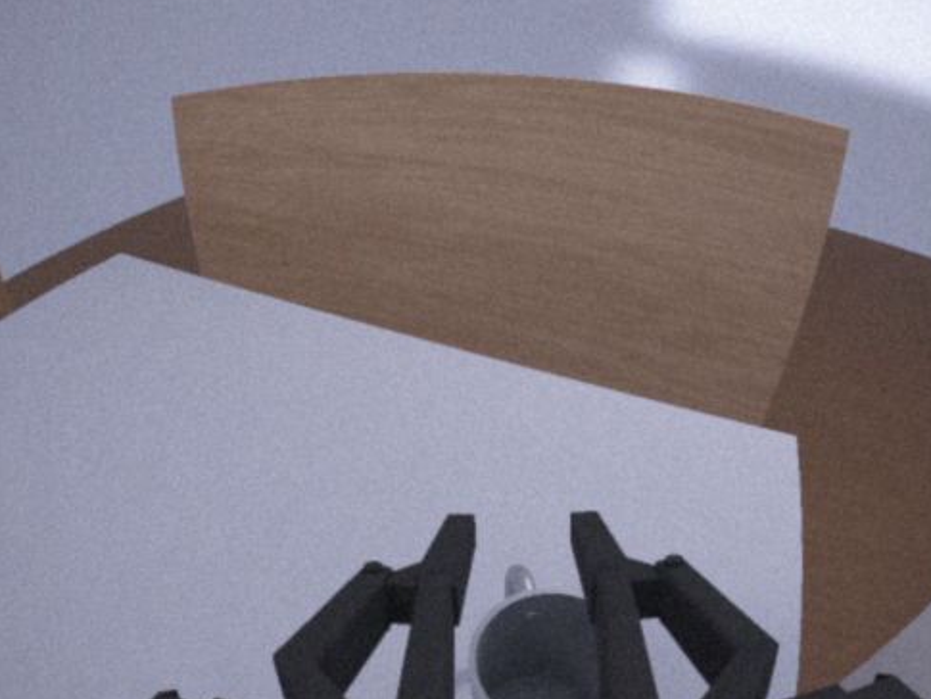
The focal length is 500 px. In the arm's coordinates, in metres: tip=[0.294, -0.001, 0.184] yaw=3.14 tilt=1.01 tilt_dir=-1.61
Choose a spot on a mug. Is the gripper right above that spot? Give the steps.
Mug: at (534, 663)
Going straight down, the gripper lands at: (509, 691)
Error right in the picture ≈ 0.013 m
Error up in the picture ≈ 0.010 m
Picture right, in the arm's axes = (cos(yaw), sin(yaw)) = (cos(3.14), sin(3.14)) = (-1.000, 0.002)
Picture up, in the arm's axes = (-sin(yaw), cos(yaw)) = (-0.002, -1.000)
Move = error right × picture right + error up × picture up = 0.013 × (-1.000, 0.002) + 0.010 × (-0.002, -1.000) = (-0.013, -0.010) m
Goal = tip + move = (0.294, -0.001) + (-0.013, -0.010) = (0.281, -0.011) m
Length of the move = √((-0.013)² + (-0.010)²) = 0.016 m
Lined up (within 0.02 m)? 0.016 < 0.02, so yes
